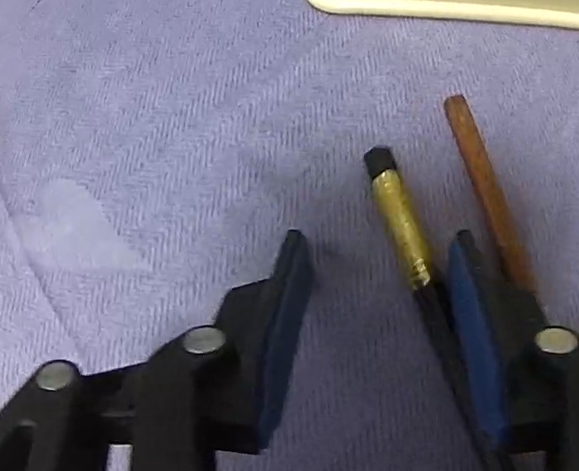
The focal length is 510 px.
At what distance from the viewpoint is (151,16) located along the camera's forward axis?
0.566ft

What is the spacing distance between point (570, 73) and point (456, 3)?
4.7 centimetres

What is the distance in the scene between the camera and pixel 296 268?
11.2cm

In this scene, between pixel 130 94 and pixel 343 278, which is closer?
pixel 343 278

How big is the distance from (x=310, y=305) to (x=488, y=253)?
0.161 ft

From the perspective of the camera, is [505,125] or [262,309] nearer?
[262,309]

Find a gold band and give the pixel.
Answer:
(403,225)

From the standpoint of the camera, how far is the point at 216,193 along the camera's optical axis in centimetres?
14.4

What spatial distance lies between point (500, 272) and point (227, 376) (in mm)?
81

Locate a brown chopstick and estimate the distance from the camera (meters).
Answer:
(490, 192), 0.133 meters

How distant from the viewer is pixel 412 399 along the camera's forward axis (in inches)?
4.69

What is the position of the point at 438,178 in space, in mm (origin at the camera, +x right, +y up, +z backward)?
(42, 16, -139)

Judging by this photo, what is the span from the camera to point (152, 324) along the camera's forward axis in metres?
0.13

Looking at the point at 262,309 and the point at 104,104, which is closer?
the point at 262,309

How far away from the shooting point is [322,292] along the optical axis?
0.432ft

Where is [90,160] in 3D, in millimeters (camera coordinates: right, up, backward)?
(-64, 21, -152)

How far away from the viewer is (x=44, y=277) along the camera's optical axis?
0.459ft

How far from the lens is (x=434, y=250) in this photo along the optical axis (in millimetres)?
131
